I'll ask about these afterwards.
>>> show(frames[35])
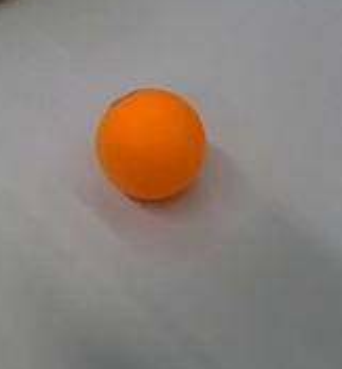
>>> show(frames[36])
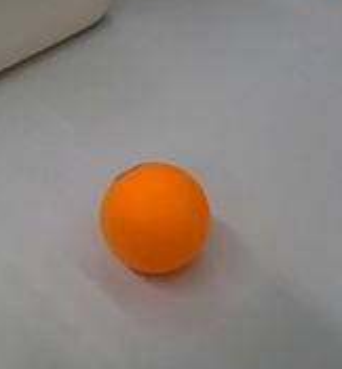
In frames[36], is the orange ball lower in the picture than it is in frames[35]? Yes.
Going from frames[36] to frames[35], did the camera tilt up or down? Down.
